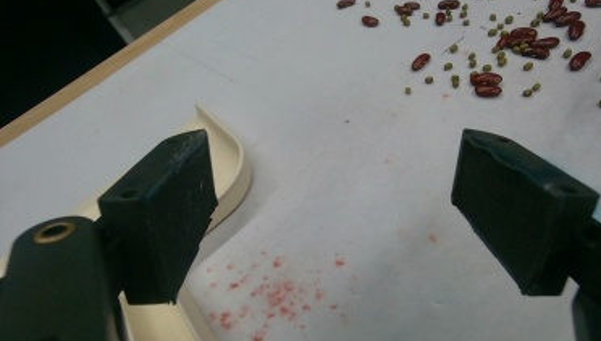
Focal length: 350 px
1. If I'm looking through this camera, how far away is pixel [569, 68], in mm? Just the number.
199
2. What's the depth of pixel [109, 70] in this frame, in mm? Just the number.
414
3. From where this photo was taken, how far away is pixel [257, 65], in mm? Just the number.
304
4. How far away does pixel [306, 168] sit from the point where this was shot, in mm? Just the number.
214
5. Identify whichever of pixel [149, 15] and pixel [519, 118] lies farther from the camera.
pixel [149, 15]
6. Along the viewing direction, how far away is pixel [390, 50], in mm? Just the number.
261
